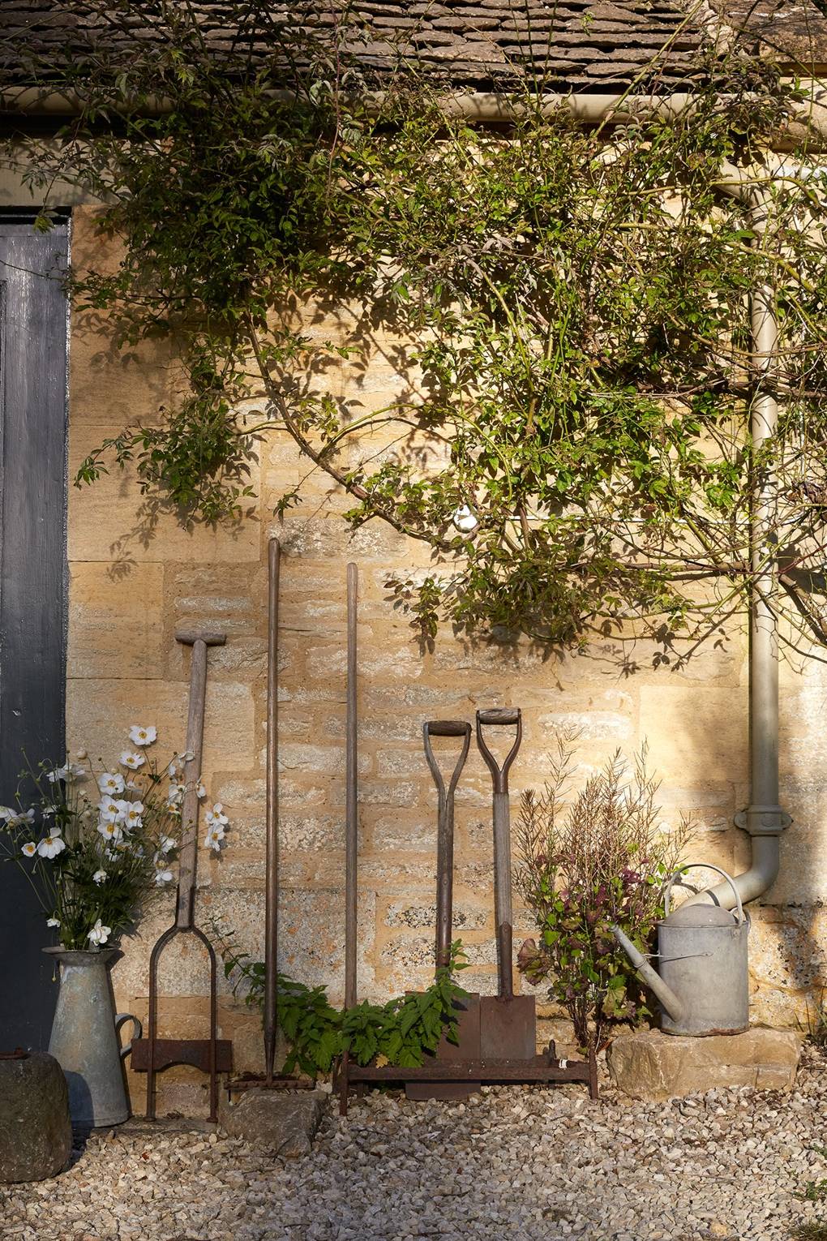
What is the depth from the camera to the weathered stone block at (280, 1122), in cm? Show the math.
Edge pixels: (220, 1118), (321, 1120)
Real span parallel to the image plane ≈ 29.5 cm
Span in the image = sqrt((321 - 220)^2 + (1120 - 1118)^2) = 101 px
Focal length ≈ 1200 px
Distance = focal length * real span / span in the image = 1200 * 29.5 / 101 = 350.5 cm
